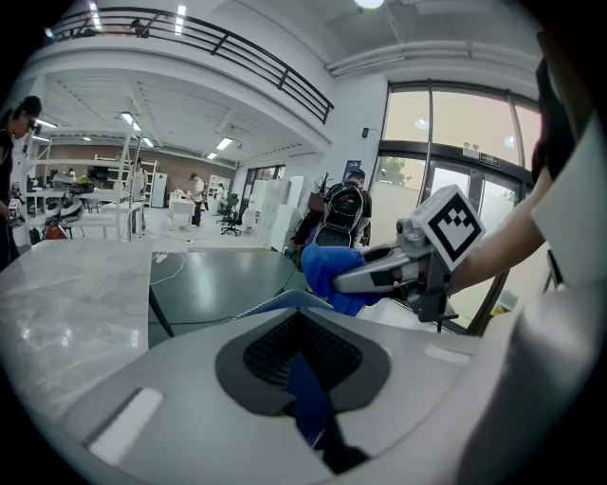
Tell me the distance from the camera to the spot at pixel [386, 319]. Answer: about 1.62 meters
Is it the spot at pixel [325, 109] or the spot at pixel [172, 302] that's farther from the camera? Answer: the spot at pixel [325, 109]
Looking at this photo, what's the depth of the spot at pixel [320, 109]? Answer: about 2.53 meters
Tell me the distance between the spot at pixel [296, 253] and the spot at pixel [320, 109]. Answer: about 3.28 meters
